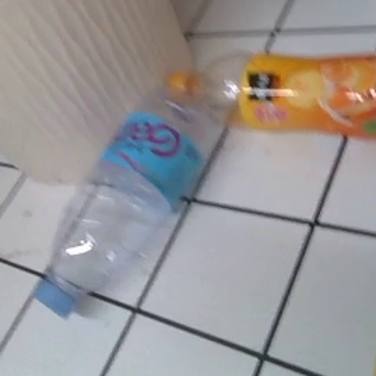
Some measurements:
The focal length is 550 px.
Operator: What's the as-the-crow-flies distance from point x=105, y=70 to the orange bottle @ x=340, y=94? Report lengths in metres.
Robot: Around 0.17 metres.
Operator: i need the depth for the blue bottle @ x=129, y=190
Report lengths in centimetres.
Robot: Around 41 centimetres.
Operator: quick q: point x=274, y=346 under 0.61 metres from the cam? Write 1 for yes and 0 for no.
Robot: 1
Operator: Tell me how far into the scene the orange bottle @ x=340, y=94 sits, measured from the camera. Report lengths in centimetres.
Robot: Around 39 centimetres.
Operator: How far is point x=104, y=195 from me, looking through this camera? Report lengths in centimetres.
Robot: Around 41 centimetres.
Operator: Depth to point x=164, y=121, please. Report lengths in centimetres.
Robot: Around 42 centimetres.
